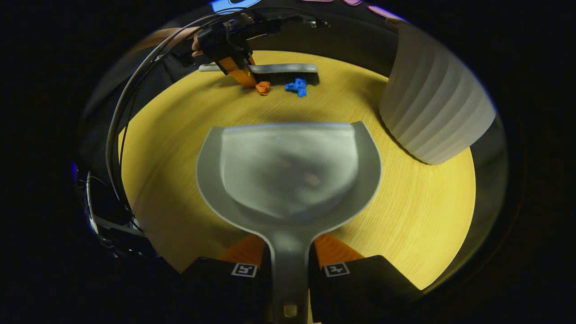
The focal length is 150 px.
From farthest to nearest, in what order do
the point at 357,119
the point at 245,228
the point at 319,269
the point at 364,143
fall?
the point at 357,119 > the point at 364,143 > the point at 245,228 > the point at 319,269

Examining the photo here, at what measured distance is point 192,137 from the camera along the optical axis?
0.213 metres

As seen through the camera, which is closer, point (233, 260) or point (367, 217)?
point (233, 260)

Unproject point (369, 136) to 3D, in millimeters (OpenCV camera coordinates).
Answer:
(91, -33, 142)

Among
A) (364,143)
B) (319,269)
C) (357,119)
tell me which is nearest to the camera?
(319,269)

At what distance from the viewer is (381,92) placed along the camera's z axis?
249 mm

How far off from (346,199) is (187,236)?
0.208 m

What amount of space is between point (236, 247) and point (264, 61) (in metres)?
0.492

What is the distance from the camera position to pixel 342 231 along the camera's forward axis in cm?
13.3

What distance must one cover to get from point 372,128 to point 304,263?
0.221 m

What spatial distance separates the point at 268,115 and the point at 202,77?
1.230 feet

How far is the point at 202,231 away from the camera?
138 millimetres

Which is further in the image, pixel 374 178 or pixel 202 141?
pixel 202 141

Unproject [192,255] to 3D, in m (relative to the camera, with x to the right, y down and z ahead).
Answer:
(-0.127, 0.139, 0.120)

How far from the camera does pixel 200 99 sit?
272 mm

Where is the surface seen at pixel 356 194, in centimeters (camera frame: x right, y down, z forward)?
(7.0, 3.7, 13.3)

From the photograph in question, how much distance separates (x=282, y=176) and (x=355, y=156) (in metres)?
0.089

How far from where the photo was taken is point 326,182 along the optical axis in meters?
0.153

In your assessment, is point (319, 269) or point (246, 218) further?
point (246, 218)

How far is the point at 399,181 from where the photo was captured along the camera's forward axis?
15.3cm

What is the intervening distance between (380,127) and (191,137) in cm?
32.6

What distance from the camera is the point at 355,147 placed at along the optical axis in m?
0.162

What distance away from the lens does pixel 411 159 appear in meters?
0.166
